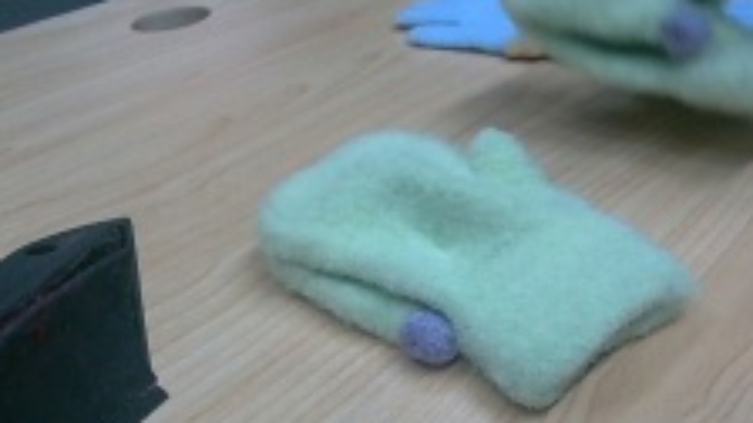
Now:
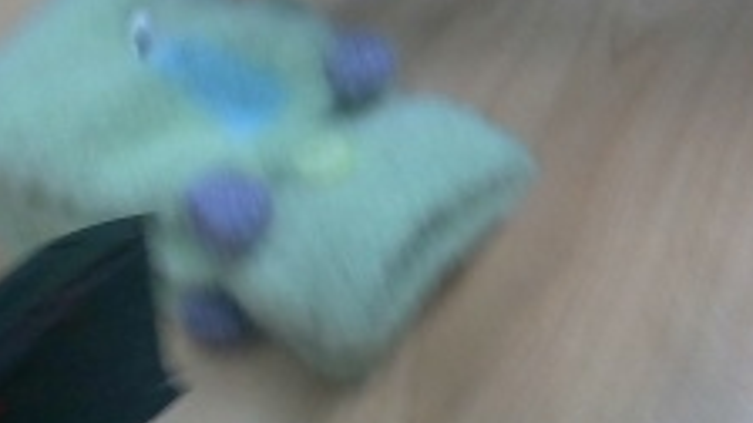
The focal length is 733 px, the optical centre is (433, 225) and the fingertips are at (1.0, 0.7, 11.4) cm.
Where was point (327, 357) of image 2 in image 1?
[522, 393]
